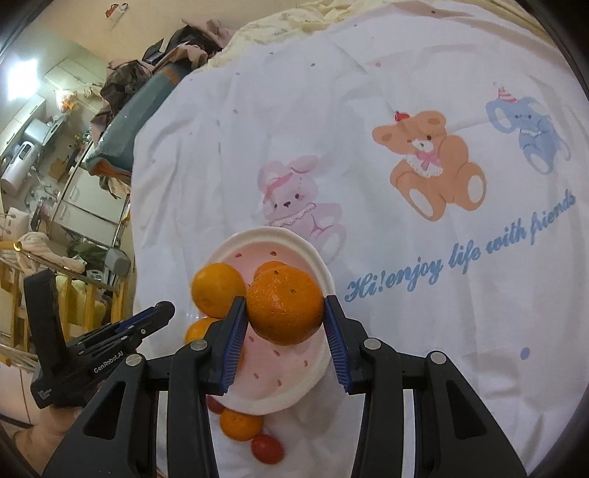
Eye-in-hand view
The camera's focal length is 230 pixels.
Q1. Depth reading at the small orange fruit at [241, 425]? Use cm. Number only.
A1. 17.1

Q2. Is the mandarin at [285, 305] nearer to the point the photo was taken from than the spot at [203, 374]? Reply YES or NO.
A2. NO

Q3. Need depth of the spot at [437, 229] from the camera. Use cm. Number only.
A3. 16.4

